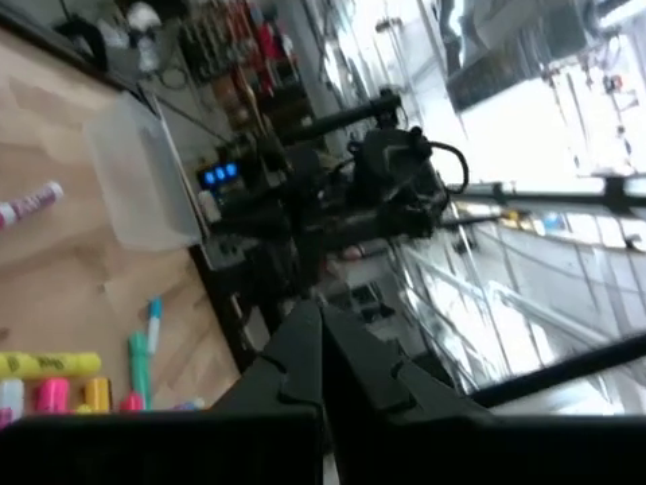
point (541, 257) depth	169.3 inches
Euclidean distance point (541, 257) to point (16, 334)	181.4 inches
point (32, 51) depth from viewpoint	18.9 inches
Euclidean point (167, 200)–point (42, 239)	7.5 inches
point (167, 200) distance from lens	21.4 inches
